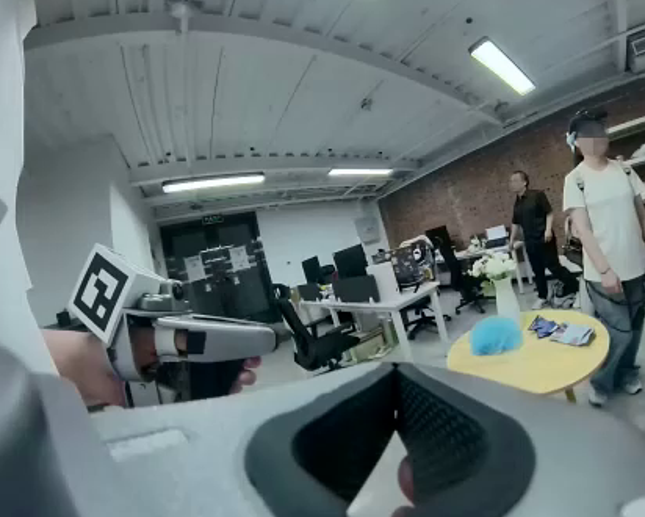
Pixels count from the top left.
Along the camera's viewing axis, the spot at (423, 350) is 8 feet out.
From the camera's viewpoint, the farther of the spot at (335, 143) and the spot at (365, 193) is the spot at (365, 193).
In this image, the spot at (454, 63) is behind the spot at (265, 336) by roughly 5 feet.
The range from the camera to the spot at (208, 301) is 15 feet.
